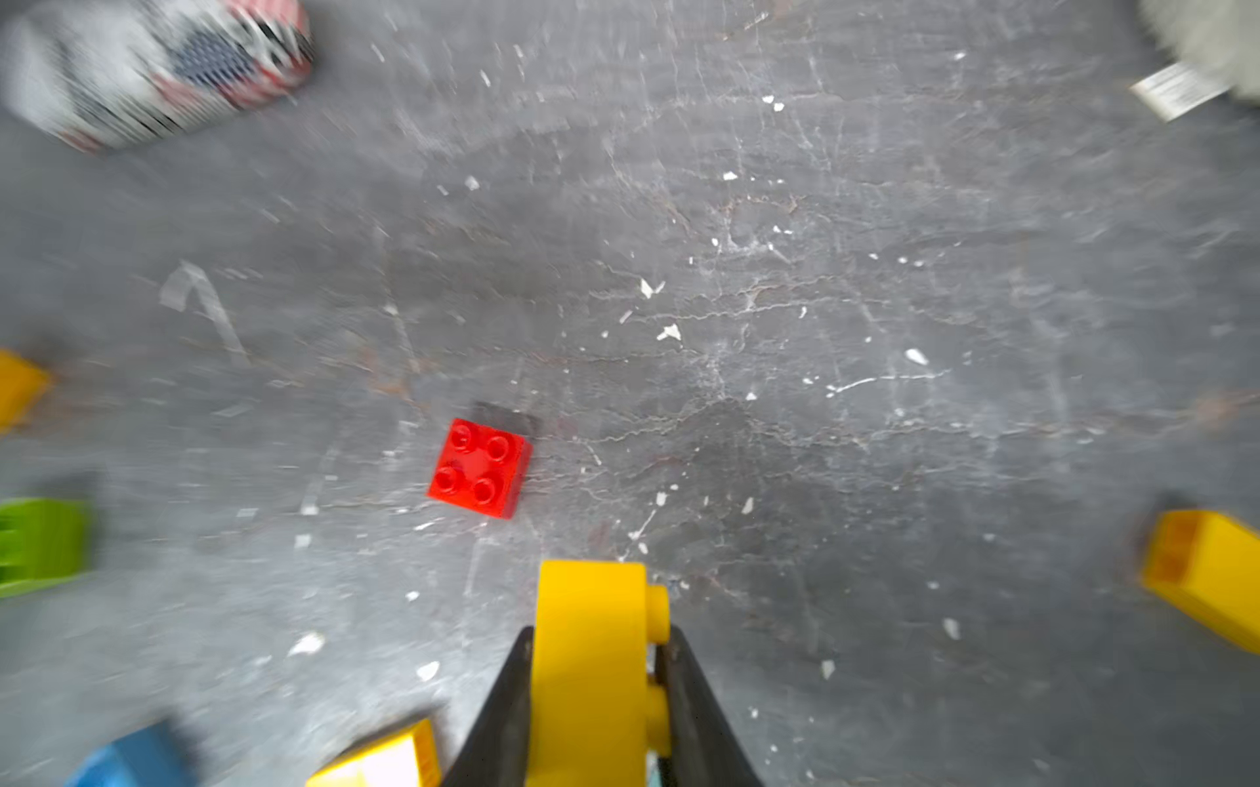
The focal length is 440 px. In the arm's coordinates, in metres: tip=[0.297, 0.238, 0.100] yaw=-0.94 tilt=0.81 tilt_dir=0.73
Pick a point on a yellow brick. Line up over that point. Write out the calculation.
Yellow brick: at (586, 681)
Going straight down, the gripper lands at: (609, 645)
Offset right in the image ≈ -0.002 m
Offset up in the image ≈ -0.002 m
Image right, in the arm's axes = (cos(yaw), sin(yaw)) = (cos(-0.94), sin(-0.94)) = (0.590, -0.808)
Image up, in the arm's axes = (-sin(yaw), cos(yaw)) = (0.808, 0.590)
Move = offset right × image right + offset up × image up = -0.002 × (0.590, -0.808) + (-0.002) × (0.808, 0.590) = (-0.003, 0.000) m
New position = tip + move = (0.297, 0.238) + (-0.003, 0.000) = (0.294, 0.238) m
Distance to move = √((-0.003)² + 0.000²) = 0.003 m
Lined up already (within 0.02 m)? 0.003 < 0.02, so yes
